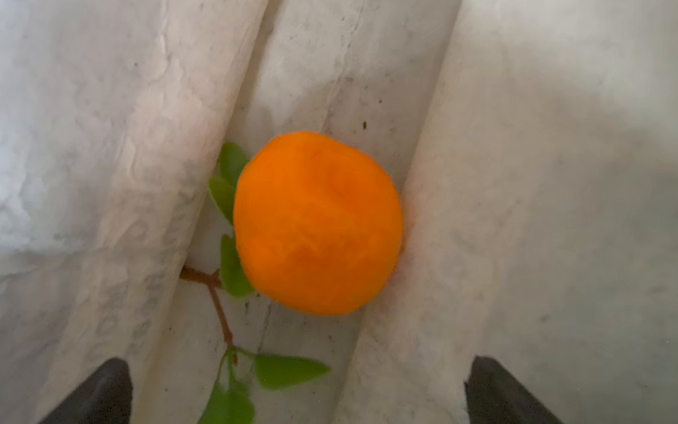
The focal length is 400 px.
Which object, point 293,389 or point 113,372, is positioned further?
point 293,389

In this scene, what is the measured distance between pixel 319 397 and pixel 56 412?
0.474ft

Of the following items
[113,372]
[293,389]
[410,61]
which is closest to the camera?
[113,372]

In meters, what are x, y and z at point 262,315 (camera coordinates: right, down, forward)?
(-0.038, 0.046, 0.200)

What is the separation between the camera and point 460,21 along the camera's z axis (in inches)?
6.54

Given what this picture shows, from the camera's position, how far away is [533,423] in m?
0.082

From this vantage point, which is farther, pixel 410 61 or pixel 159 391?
pixel 159 391

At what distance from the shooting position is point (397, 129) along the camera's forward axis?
178mm

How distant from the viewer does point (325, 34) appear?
0.572ft

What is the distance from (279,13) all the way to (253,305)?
132mm

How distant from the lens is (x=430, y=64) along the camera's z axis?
171mm

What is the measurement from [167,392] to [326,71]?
0.573ft

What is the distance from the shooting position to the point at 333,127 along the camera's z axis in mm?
181

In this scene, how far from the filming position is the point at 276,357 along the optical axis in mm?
202

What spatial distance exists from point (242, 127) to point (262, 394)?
123mm

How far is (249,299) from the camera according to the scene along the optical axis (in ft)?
0.655

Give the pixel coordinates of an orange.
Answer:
(317, 222)

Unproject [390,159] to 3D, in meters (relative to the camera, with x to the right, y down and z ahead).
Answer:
(0.022, -0.023, 0.181)
